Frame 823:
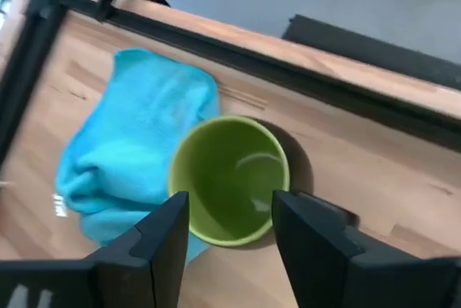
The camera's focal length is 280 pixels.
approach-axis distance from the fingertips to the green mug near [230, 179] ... 14.0 cm
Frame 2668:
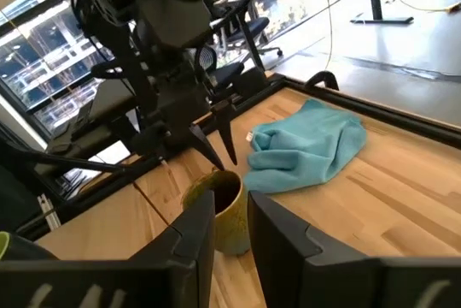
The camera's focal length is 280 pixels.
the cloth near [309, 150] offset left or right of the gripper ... right: 17.3 cm
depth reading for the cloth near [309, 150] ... 50.3 cm
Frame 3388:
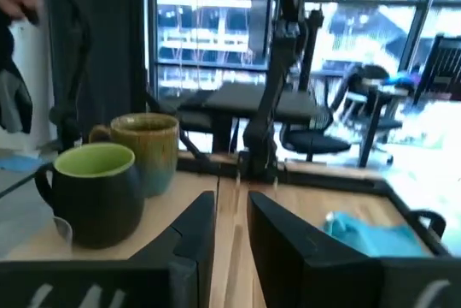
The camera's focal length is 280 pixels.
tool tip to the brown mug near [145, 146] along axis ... 26.3 cm
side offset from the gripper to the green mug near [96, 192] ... left: 12.3 cm
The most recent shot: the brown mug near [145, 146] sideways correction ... left: 9.6 cm
